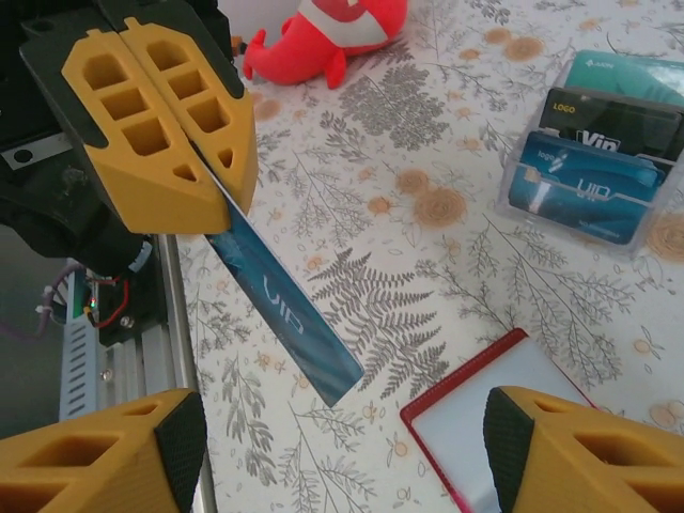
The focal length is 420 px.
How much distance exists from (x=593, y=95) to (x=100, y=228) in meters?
0.431

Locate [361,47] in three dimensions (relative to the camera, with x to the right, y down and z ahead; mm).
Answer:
(22, -249, 502)

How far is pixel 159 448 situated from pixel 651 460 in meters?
0.081

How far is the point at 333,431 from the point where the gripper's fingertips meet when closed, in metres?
0.227

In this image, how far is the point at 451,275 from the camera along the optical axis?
33.7 cm

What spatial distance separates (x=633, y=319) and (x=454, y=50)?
352 millimetres

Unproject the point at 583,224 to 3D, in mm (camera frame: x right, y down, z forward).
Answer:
(178, -23, 310)

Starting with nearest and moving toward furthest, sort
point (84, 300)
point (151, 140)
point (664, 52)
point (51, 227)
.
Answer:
point (151, 140) < point (51, 227) < point (664, 52) < point (84, 300)

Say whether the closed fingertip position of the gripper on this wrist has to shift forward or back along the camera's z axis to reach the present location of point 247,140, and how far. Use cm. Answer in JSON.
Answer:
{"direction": "forward", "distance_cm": 3.6}

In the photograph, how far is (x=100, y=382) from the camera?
38.8 centimetres

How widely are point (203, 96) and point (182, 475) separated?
103 mm

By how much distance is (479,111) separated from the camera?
16.57 inches

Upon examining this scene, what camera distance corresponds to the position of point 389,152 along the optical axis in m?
0.430

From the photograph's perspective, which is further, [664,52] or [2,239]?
[2,239]

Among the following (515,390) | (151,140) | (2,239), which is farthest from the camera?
(2,239)

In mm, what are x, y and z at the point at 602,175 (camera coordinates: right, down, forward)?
(182, -56, 293)

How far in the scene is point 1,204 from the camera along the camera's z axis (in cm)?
32.2

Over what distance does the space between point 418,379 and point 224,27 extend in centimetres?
24.7

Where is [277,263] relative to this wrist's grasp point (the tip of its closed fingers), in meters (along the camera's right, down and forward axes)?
(-0.020, -0.032, 0.031)

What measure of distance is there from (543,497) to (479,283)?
0.876 ft

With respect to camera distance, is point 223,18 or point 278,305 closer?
point 278,305

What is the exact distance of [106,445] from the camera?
71mm

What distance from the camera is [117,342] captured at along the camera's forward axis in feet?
1.324

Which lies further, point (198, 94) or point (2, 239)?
point (2, 239)

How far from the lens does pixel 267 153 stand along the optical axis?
1.611ft

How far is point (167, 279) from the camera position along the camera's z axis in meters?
0.432

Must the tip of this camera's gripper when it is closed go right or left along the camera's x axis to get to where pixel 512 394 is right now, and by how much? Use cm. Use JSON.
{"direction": "right", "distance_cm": 3.4}
